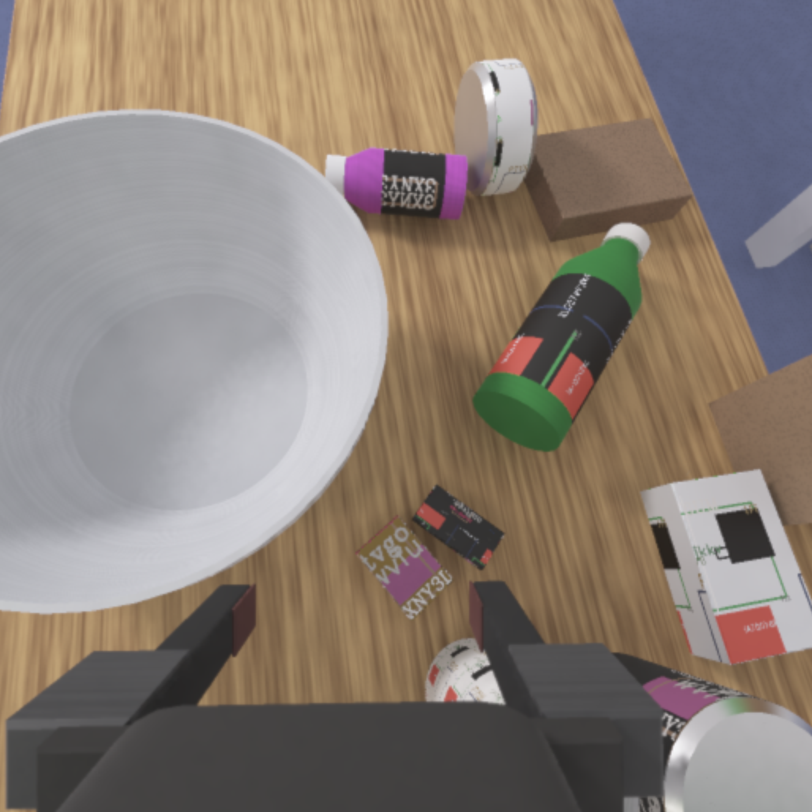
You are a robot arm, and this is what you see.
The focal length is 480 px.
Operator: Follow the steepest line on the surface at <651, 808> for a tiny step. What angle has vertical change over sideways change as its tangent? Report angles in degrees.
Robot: 90°
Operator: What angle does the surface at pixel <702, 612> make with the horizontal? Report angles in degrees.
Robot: 90°
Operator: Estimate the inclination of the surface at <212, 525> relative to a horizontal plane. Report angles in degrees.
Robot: 54°
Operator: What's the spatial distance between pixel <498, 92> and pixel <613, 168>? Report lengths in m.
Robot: 0.12 meters
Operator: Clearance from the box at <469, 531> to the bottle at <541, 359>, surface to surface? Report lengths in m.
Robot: 0.06 meters
